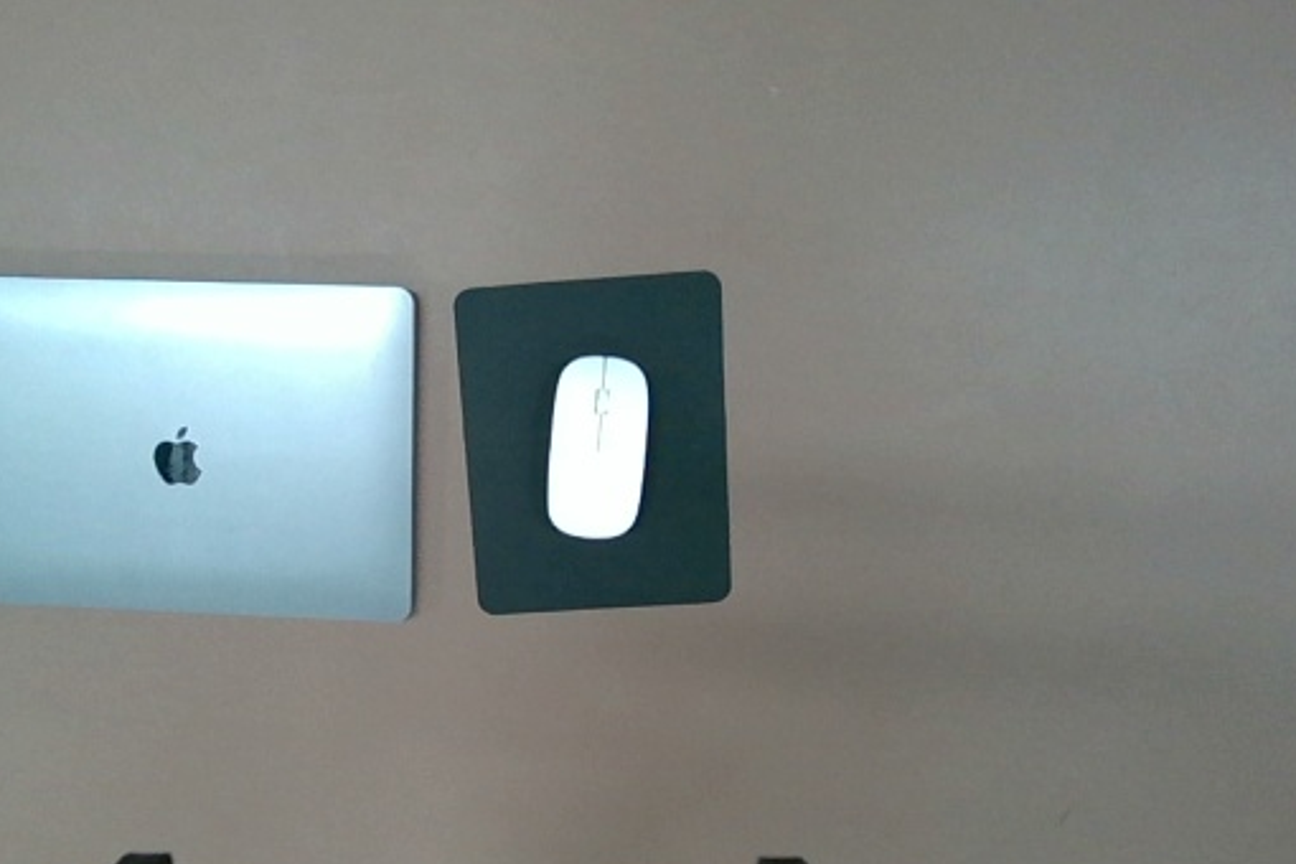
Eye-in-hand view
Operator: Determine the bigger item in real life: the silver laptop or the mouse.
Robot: The silver laptop.
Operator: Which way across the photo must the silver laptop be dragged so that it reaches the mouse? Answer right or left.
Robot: Right.
